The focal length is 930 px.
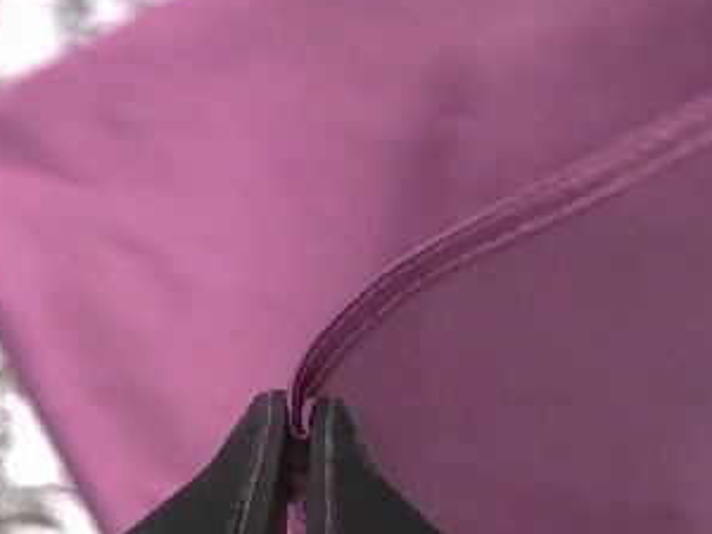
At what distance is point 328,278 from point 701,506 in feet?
0.323

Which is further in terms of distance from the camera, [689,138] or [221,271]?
[221,271]

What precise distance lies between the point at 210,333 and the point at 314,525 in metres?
0.138

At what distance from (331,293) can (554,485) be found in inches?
2.63

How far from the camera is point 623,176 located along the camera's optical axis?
0.201m

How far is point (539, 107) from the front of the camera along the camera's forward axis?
20.5cm

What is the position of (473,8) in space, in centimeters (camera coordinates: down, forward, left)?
(-5.6, 20.5, -2.6)

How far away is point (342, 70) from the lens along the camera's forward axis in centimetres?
21.0

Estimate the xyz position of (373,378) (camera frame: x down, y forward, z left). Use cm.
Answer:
(2.4, 20.2, -0.4)

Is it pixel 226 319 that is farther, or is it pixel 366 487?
pixel 226 319

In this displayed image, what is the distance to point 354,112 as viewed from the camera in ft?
0.693

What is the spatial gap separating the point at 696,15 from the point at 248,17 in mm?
97

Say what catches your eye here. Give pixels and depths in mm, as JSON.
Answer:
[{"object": "napkin", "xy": [582, 198], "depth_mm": 203}]

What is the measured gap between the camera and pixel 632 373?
204mm

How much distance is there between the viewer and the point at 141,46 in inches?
8.56

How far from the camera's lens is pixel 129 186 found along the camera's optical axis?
22.3 centimetres

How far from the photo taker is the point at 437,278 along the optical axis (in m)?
0.206

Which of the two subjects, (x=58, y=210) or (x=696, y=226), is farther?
(x=58, y=210)
